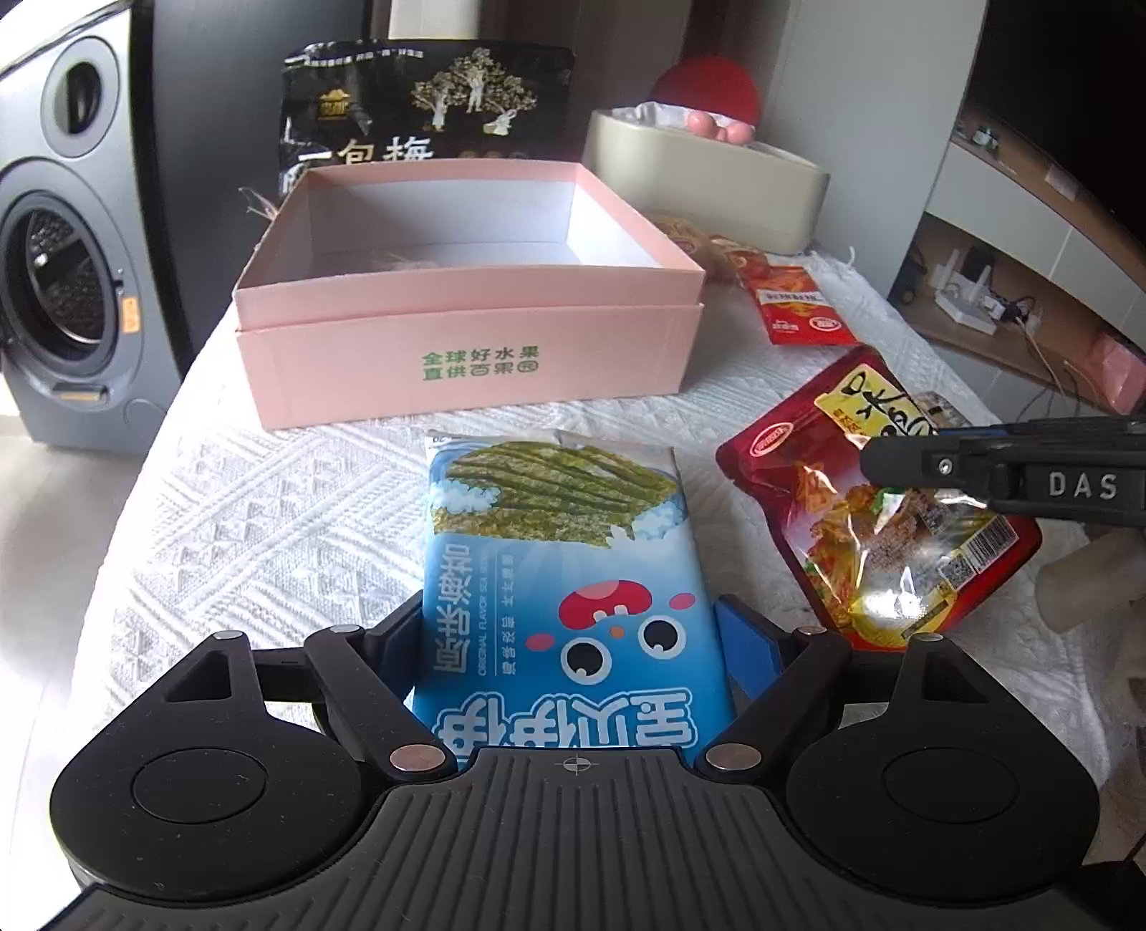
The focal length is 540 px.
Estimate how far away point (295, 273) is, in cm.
27.0
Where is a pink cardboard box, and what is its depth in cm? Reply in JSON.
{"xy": [443, 282], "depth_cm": 18.7}
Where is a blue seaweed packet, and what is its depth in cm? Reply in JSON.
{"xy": [571, 628], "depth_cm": 12.9}
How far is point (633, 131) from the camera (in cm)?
37.6
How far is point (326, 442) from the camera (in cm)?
20.6
